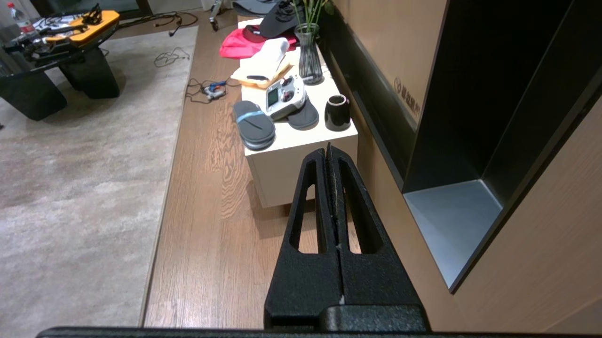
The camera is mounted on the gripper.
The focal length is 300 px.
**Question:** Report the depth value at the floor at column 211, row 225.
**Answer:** The floor at column 211, row 225 sits about 128 centimetres away.

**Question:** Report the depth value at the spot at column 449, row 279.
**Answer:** The spot at column 449, row 279 sits about 67 centimetres away.

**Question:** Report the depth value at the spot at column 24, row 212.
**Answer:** The spot at column 24, row 212 sits about 143 centimetres away.

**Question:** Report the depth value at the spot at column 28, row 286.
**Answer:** The spot at column 28, row 286 sits about 116 centimetres away.

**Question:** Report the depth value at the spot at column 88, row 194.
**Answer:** The spot at column 88, row 194 sits about 146 centimetres away.

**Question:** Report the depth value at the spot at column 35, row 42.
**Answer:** The spot at column 35, row 42 sits about 172 centimetres away.

